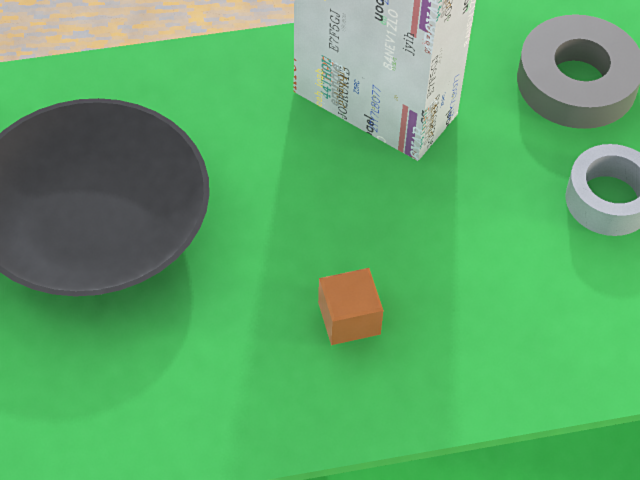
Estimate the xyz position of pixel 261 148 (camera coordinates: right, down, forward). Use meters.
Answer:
(-0.032, -0.051, 0.778)

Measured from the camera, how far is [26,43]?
7.977 ft

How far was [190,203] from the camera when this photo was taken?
0.737m

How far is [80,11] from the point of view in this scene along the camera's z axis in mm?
2476

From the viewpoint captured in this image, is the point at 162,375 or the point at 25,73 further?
the point at 25,73

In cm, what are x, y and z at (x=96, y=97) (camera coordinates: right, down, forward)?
(-12.7, -8.1, 79.6)

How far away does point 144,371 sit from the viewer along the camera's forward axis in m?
0.699

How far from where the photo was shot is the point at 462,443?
68.0cm

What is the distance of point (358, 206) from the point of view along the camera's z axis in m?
0.758

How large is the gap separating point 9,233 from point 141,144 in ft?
0.284

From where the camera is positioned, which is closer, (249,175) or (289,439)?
(289,439)

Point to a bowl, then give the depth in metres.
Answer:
(96,196), 0.753 metres

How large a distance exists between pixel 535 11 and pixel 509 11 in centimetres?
1.6

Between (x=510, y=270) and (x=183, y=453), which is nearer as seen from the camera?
(x=183, y=453)

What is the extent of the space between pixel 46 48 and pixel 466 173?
176.9 centimetres

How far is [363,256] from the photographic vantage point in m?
0.740

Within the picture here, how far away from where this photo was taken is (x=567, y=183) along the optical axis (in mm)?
769

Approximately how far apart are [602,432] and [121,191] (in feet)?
1.125
